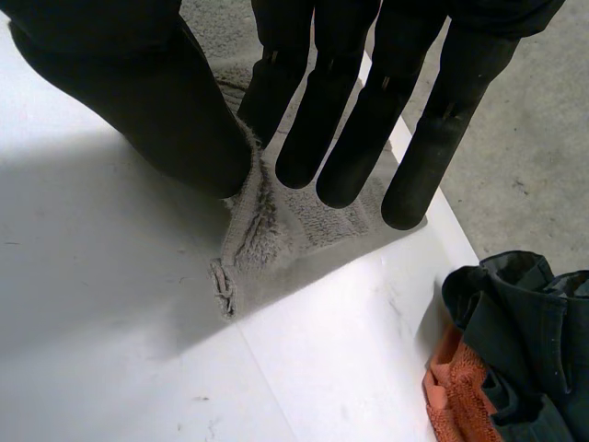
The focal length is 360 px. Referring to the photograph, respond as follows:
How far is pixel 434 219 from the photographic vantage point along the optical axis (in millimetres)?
508

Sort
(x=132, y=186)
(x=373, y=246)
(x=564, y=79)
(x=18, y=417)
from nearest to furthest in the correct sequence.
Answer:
1. (x=18, y=417)
2. (x=132, y=186)
3. (x=373, y=246)
4. (x=564, y=79)

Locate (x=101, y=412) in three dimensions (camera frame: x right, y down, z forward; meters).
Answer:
(-0.063, 0.064, 0.119)

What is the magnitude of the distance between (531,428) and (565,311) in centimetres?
7.0

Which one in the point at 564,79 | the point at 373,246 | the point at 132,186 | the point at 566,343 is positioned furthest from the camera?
the point at 564,79

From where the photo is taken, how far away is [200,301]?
0.164 m

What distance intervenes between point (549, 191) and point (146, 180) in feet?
1.965

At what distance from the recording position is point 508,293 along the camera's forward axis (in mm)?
263

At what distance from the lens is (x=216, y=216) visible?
19.2cm

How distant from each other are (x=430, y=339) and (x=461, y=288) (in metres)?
0.058

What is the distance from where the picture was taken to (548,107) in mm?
526

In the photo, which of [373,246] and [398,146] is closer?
[373,246]

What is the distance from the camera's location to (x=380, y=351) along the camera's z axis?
257 millimetres

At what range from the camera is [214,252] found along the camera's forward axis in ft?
0.595

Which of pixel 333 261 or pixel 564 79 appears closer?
pixel 333 261

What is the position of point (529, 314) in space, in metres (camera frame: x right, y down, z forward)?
(0.157, 0.064, 0.237)

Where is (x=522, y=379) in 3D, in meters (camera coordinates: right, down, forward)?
(0.151, 0.106, 0.234)

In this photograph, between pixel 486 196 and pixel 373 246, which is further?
pixel 486 196

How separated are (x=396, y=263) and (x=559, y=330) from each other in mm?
140

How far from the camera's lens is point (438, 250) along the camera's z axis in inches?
17.99

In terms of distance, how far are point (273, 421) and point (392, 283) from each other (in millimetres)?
181

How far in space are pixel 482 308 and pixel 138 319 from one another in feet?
0.784

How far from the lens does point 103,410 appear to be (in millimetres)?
119
